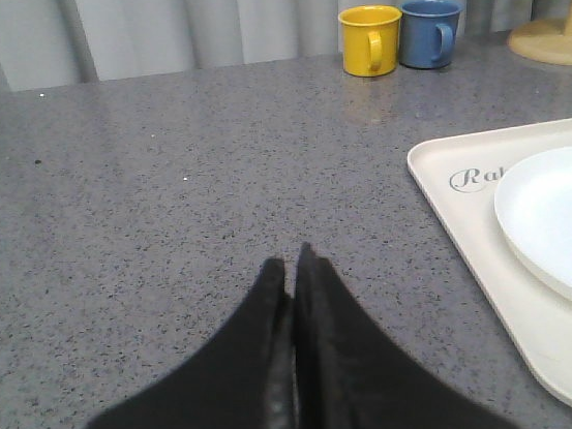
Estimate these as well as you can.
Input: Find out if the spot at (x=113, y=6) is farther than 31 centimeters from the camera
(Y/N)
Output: Y
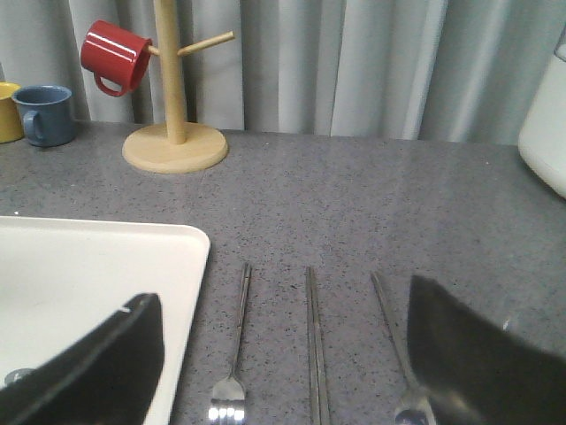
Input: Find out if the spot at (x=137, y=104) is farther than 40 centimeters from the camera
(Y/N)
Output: Y
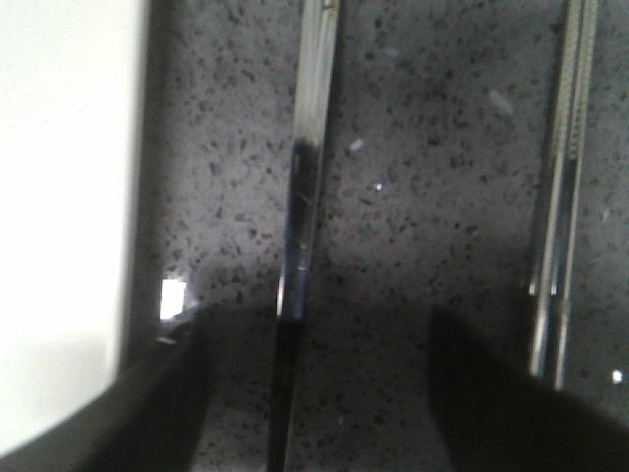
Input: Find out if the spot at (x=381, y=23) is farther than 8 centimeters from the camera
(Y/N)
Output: Y
